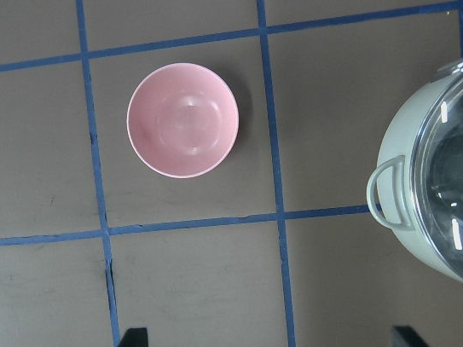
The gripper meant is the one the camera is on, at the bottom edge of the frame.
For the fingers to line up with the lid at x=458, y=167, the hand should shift 234 mm to the right.
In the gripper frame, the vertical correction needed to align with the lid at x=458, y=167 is 58 mm up.
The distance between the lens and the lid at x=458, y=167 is 437 mm.
